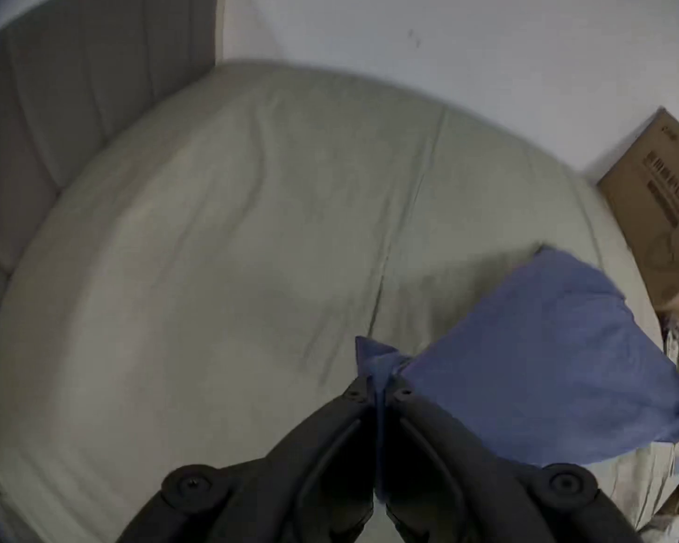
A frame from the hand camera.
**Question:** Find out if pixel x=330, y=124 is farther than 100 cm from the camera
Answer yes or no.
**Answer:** No.

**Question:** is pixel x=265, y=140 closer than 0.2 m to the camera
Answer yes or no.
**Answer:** No.

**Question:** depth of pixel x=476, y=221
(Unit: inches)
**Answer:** 15.0

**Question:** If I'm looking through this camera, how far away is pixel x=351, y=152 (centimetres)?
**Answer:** 42.2

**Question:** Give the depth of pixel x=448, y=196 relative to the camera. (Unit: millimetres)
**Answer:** 402

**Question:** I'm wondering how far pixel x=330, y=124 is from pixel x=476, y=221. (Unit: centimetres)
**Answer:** 32.5

